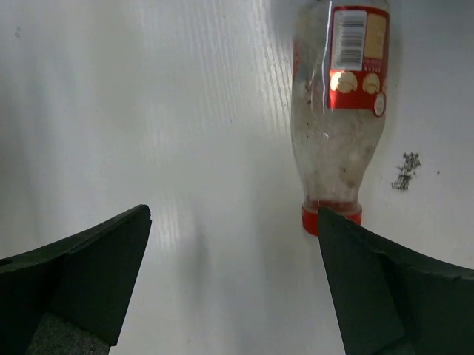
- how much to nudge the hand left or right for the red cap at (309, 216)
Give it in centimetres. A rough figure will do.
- From here, 5 centimetres right.
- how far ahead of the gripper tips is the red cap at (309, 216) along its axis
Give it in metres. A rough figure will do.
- It's 0.03 metres.
